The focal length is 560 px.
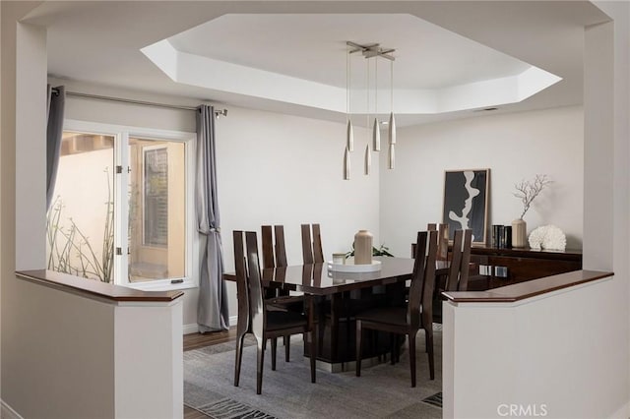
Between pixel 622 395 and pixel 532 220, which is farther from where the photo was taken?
pixel 532 220

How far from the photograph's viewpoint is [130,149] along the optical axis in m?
5.42

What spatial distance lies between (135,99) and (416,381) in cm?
361

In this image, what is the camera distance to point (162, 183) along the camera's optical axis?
5.70 m

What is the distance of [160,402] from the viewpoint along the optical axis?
2.57m

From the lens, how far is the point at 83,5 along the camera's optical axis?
3123 mm

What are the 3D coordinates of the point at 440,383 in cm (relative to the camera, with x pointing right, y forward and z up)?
(93, 415, -129)

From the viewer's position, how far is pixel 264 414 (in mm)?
3529

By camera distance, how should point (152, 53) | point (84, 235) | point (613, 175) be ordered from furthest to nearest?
point (84, 235)
point (152, 53)
point (613, 175)

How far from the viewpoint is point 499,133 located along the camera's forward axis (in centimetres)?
672

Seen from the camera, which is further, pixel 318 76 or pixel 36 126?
pixel 318 76

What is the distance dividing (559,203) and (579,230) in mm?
369

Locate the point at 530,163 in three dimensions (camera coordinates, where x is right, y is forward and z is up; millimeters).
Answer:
(2477, 6426, 527)

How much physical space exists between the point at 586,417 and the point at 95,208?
4288mm

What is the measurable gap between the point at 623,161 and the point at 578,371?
4.38 ft

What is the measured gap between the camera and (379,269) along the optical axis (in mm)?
4738

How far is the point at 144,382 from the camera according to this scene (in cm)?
257

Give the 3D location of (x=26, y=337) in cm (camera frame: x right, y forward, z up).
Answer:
(-171, 329, -76)

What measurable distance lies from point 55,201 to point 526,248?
476cm

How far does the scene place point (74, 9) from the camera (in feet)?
10.4

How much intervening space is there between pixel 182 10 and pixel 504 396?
2.62 metres

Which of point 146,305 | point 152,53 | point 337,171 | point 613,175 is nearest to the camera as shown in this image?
point 146,305

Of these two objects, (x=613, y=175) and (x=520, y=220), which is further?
(x=520, y=220)
